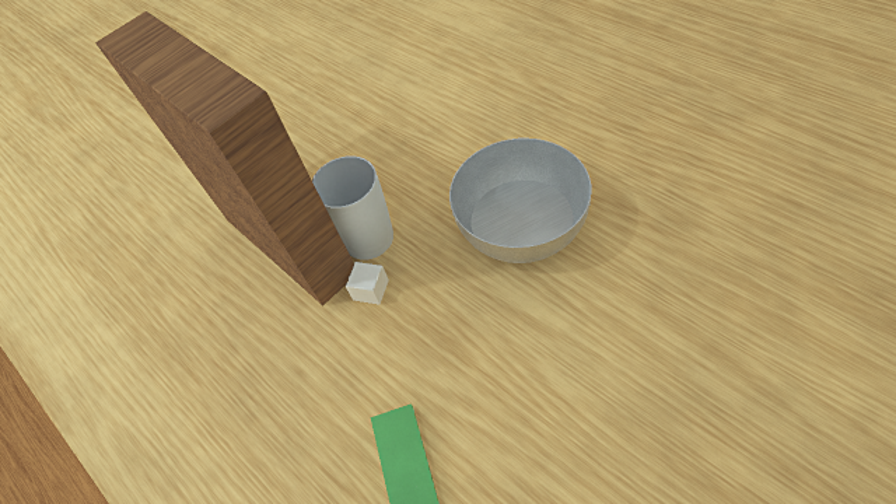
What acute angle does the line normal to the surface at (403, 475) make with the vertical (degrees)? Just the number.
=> 0
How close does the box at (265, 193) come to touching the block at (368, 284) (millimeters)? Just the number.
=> 5
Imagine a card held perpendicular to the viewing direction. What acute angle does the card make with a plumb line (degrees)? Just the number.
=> 55
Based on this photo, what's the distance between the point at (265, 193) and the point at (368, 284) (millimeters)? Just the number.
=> 130
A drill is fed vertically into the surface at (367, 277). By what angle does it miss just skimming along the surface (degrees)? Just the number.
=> 89
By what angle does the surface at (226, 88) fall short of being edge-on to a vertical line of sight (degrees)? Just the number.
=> 90
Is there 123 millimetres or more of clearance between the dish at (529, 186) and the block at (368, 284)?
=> no
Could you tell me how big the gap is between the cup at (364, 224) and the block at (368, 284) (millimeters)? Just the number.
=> 16
